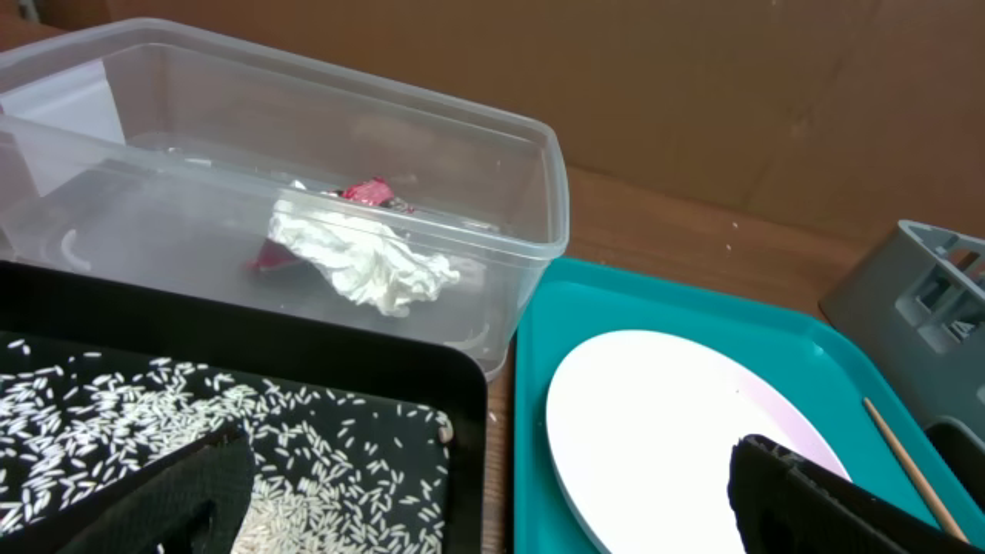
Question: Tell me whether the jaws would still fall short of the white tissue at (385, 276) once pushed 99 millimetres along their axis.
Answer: Yes

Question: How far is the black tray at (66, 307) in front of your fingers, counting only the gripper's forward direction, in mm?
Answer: 144 millimetres

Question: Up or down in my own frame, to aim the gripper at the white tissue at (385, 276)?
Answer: Down

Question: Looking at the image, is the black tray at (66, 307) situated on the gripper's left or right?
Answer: Left

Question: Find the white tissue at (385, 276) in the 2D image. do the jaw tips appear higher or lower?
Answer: Lower

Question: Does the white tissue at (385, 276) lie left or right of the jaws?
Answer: Left

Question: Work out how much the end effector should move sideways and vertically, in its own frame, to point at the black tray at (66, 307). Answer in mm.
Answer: Left by 213 millimetres, then down by 50 millimetres

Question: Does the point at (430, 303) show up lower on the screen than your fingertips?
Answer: No

